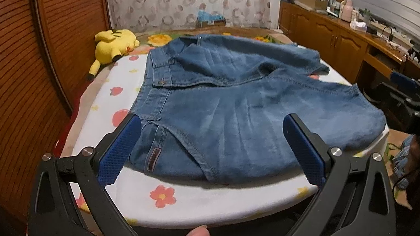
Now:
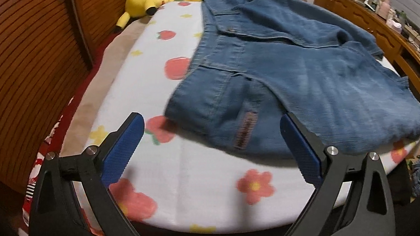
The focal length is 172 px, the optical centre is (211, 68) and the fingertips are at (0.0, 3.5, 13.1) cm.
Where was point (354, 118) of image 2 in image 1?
[255, 147]
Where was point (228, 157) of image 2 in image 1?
[146, 177]
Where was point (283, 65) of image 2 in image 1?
[196, 108]
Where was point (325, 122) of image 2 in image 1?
[215, 154]
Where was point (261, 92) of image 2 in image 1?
[163, 134]
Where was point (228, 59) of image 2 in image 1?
[154, 108]
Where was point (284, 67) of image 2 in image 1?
[196, 110]
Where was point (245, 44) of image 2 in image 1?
[170, 94]
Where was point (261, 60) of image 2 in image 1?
[179, 106]
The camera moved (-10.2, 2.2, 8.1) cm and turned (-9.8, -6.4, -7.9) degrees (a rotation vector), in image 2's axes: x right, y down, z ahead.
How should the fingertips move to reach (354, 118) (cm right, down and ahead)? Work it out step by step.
Same point in image 1: (255, 147)
Lens distortion: too large to triangulate
Depth by eye ≈ 14.4 cm
Right of the camera ≈ 17.1 cm
Down from the camera ≈ 6.0 cm
From the fingertips = (right, down, depth) - fingertips = (17.1, 6.0, 14.4) - (0.0, 3.5, 13.1) = (17.1, 2.5, 1.3) cm
Would closing now pinch that exact spot? no
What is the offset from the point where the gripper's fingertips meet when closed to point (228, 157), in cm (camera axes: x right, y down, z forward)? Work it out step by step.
Same point in image 1: (146, 177)
Lens distortion: too large to triangulate
Depth by eye ≈ 14.3 cm
Right of the camera ≈ 1.6 cm
Down from the camera ≈ 8.2 cm
From the fingertips = (right, down, depth) - fingertips = (1.6, 8.2, 14.3) - (0.0, 3.5, 13.1) = (1.6, 4.7, 1.2) cm
Would closing now pinch that exact spot? no
